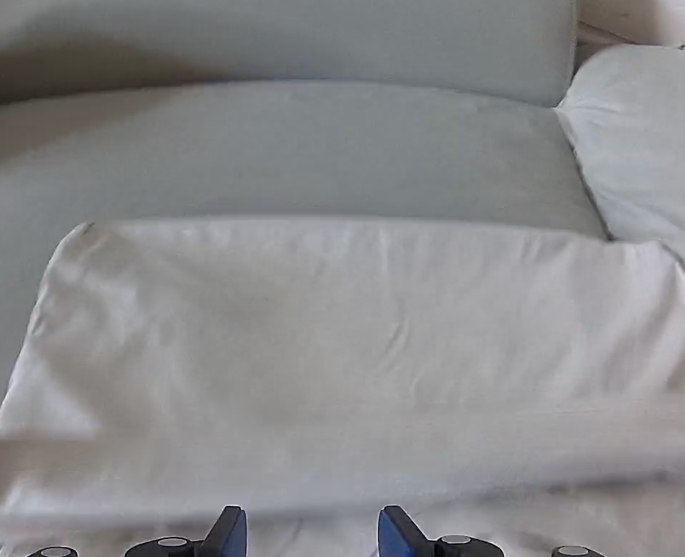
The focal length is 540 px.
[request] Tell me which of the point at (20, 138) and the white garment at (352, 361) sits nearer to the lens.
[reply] The white garment at (352, 361)
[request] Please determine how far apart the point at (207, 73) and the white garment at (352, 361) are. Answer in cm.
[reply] Roughly 40.2 cm
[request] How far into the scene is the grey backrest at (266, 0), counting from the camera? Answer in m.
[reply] Roughly 0.506 m
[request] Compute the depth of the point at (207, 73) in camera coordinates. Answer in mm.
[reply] Roughly 527 mm
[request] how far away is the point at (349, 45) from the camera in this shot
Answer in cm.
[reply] Roughly 52.7 cm
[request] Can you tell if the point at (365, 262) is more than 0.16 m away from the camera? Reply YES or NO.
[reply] YES
